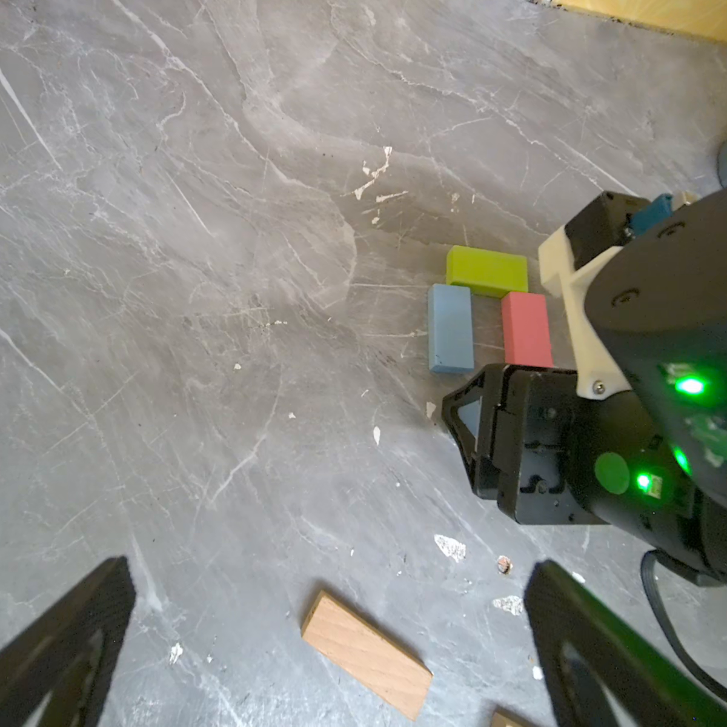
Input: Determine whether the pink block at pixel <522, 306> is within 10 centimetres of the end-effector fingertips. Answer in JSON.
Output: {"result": false}
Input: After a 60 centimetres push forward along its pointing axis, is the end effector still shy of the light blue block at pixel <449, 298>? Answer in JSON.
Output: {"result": false}
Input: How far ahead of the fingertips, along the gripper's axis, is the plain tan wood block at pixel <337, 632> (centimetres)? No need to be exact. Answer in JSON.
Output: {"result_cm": 8}
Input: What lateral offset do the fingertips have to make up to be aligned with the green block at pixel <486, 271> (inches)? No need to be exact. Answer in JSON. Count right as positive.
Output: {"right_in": 5}
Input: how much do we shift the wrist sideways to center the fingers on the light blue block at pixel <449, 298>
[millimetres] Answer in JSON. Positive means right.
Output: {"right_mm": 95}
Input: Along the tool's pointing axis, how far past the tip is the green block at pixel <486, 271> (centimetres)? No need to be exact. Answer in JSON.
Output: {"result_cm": 24}
